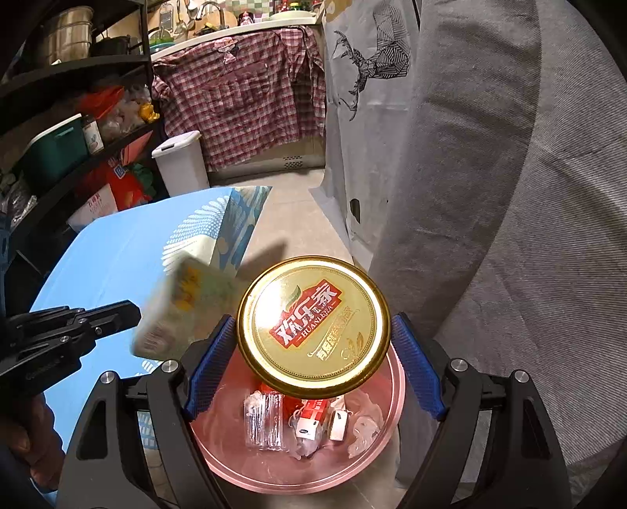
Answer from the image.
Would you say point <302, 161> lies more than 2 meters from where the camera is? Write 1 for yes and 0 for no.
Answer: 0
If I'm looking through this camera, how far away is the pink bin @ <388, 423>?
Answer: 0.176 meters
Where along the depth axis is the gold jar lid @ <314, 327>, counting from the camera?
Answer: 0.111 meters
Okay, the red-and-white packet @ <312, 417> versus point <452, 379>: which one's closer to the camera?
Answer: point <452, 379>
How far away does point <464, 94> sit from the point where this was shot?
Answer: 0.122 meters
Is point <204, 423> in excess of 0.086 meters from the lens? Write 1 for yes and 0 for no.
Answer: 1
